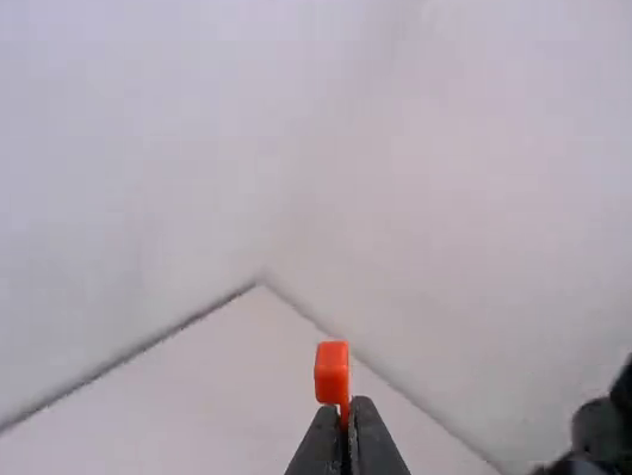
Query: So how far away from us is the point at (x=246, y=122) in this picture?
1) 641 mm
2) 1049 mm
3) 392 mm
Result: 1) 641 mm
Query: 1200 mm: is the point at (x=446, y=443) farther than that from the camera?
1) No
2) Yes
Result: 1) No
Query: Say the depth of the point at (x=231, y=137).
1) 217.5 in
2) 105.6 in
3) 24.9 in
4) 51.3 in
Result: 3) 24.9 in
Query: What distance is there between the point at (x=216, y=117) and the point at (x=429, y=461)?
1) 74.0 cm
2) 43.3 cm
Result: 1) 74.0 cm
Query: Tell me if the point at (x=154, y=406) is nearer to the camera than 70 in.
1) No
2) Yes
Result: 2) Yes
